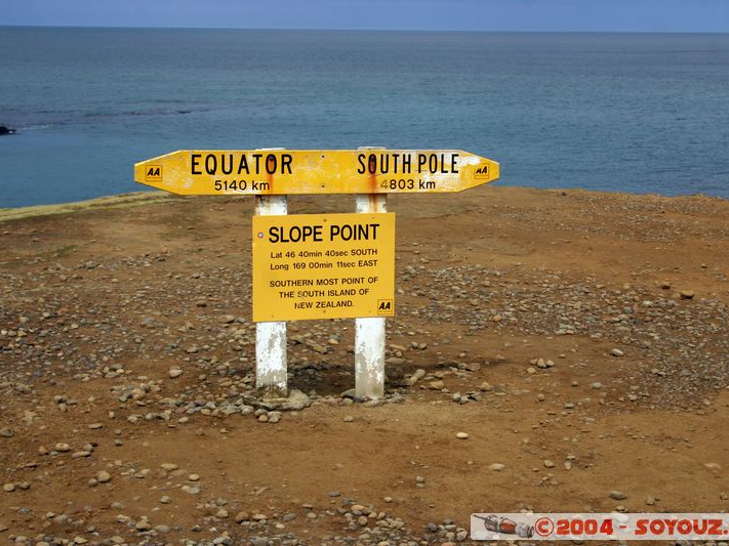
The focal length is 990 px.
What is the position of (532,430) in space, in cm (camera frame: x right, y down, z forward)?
(140, 131, 824)

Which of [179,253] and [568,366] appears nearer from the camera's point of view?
[568,366]

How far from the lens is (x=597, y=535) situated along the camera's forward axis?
6637 millimetres

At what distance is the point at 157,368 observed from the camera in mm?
9559

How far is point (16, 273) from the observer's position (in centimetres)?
1269

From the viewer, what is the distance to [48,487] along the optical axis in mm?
7175

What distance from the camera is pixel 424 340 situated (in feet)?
34.4

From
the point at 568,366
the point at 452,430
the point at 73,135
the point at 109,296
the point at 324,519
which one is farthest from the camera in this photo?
the point at 73,135

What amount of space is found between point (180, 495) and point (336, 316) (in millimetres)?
2431

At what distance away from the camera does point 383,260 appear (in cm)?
892

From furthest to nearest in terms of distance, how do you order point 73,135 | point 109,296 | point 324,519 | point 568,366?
point 73,135, point 109,296, point 568,366, point 324,519

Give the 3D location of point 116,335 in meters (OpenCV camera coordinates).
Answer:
(-2.58, 0.65, 10.36)

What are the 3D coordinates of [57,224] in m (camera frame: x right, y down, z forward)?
(-4.78, -0.75, 15.53)

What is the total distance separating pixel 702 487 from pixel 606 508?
0.86 metres

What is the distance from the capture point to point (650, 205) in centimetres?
1765

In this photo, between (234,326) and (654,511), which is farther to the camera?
(234,326)

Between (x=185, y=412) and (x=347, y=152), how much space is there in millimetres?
2635

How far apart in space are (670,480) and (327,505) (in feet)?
8.40

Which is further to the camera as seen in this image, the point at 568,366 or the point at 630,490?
the point at 568,366

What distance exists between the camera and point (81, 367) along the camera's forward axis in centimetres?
957

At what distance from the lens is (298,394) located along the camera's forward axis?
8928mm

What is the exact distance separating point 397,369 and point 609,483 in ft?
9.52

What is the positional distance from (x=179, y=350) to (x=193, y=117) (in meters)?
55.1
